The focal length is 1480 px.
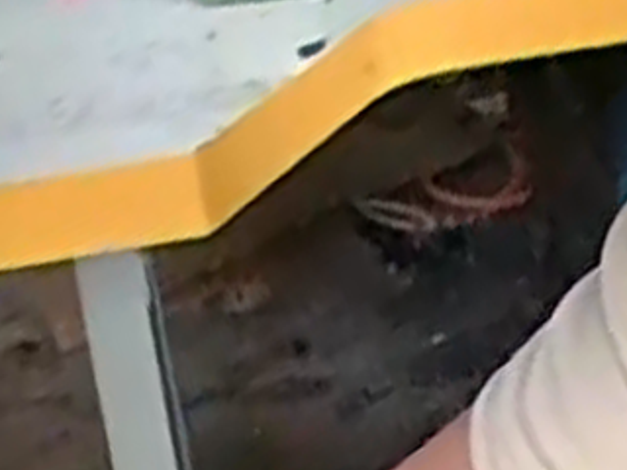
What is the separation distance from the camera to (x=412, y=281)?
219.6cm

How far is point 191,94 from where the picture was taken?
2.095 feet

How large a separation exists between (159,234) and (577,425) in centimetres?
29.7

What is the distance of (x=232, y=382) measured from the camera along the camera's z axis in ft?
6.53

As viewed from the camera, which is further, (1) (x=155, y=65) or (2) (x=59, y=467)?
(2) (x=59, y=467)

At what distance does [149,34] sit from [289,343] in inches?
54.21

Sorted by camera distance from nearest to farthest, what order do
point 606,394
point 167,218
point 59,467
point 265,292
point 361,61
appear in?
1. point 606,394
2. point 167,218
3. point 361,61
4. point 59,467
5. point 265,292

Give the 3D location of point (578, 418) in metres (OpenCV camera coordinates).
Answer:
(0.061, 0.042, 0.343)

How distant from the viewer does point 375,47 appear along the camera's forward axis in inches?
26.62

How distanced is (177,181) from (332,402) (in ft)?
4.91

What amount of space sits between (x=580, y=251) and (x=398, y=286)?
0.30 meters

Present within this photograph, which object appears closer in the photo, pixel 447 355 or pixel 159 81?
pixel 159 81

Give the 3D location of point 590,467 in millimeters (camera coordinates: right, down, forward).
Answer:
(62, 52, 337)

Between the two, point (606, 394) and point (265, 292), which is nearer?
point (606, 394)

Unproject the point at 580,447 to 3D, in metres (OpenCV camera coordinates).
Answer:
(0.061, 0.048, 0.340)

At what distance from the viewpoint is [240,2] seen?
714 millimetres

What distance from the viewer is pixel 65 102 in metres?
0.65

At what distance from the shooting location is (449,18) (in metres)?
0.69

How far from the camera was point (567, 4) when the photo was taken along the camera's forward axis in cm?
70.7

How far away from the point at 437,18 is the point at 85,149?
0.18 metres

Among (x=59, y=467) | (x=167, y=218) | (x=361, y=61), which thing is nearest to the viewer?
(x=167, y=218)

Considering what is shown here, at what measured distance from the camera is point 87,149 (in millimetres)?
611

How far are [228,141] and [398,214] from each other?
1.65 m
